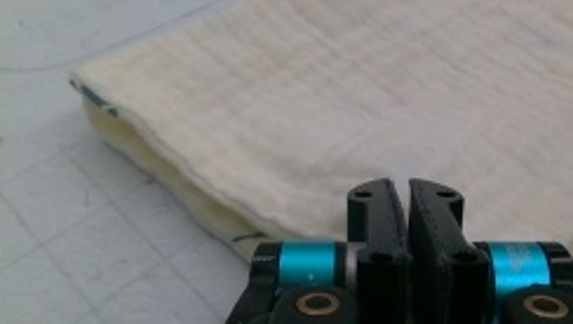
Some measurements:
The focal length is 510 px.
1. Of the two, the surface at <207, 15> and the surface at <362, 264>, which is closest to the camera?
surface at <362, 264>
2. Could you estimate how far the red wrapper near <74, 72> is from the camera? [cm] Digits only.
Can't see any red wrapper
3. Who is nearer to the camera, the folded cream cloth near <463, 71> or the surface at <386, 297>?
surface at <386, 297>
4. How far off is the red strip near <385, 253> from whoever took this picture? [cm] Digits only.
Not found
